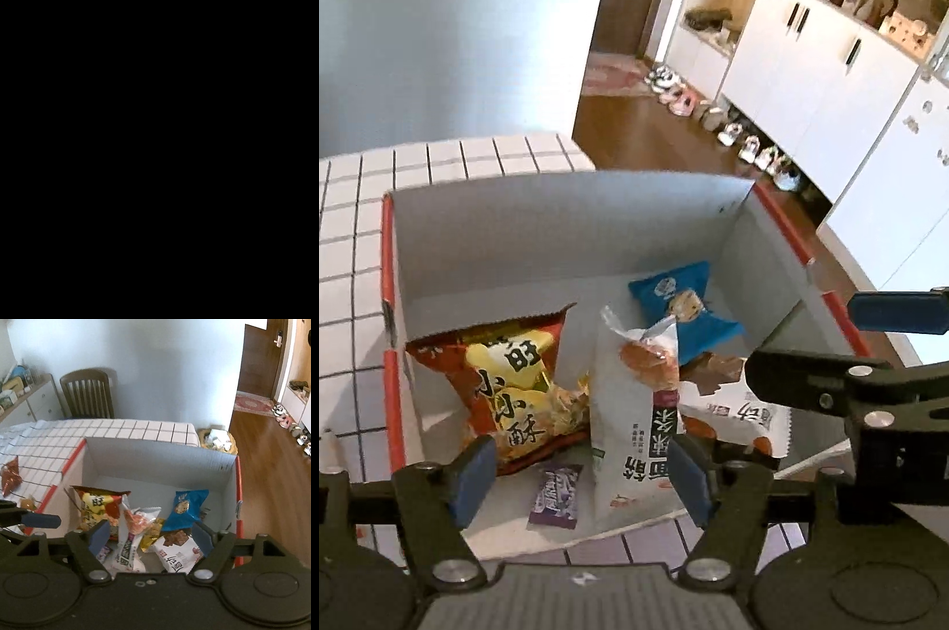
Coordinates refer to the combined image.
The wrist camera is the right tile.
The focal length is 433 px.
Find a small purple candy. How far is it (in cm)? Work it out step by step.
Pixel: (554, 490)
Opposite edges: (537, 492), (576, 496)
Size in pixels = √((576 - 537)² + (496 - 492)²) = 39 px
Physical size ≈ 2.4 cm
Depth = focal length × physical size / size in pixels = 433 × 2.4 / 39 = 26.6 cm
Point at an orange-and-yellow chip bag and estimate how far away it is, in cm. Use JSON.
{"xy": [509, 383], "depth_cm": 22.6}
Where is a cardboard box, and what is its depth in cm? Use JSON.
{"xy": [565, 227], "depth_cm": 30.3}
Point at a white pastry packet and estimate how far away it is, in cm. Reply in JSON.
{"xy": [637, 418], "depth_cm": 23.4}
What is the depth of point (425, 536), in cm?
6.8
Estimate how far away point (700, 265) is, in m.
0.33
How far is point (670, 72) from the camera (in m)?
2.25
